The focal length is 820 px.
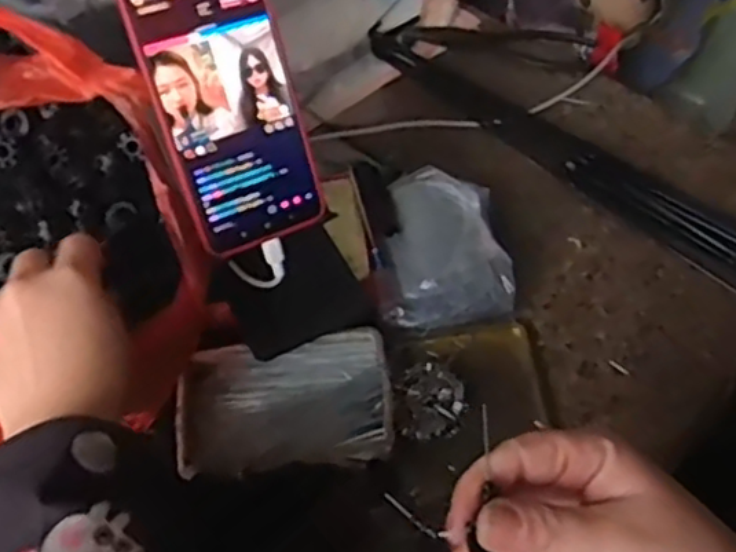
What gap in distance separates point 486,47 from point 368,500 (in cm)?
44.1

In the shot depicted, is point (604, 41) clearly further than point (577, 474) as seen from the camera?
Yes

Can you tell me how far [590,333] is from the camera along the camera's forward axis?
561 mm

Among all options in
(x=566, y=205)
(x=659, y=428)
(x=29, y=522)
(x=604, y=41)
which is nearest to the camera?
(x=29, y=522)

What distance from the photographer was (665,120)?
0.683 meters

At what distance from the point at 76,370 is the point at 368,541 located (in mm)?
202

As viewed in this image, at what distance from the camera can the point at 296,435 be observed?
20.16 inches

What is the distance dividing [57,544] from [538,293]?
0.368 m

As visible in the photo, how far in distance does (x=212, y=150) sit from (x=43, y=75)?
0.108 m

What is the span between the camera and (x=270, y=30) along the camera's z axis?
0.464 metres

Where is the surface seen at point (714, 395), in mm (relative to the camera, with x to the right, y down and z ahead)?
(236, 82, 540)

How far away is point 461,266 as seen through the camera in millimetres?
548

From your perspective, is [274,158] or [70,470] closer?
[70,470]

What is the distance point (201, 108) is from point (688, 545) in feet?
1.084

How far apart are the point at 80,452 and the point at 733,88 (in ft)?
2.651

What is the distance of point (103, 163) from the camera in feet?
1.668

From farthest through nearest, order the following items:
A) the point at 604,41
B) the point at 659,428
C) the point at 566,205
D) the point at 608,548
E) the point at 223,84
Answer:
the point at 604,41 > the point at 566,205 > the point at 659,428 > the point at 223,84 > the point at 608,548

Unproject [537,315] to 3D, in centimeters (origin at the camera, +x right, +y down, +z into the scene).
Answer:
(12.1, 2.9, 57.9)

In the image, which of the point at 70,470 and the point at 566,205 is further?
the point at 566,205

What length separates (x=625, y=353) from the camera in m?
0.549

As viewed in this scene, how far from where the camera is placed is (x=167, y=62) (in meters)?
0.449

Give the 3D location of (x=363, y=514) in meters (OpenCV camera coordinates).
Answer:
(-0.002, 0.143, 0.499)

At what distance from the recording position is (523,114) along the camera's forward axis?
0.668 m
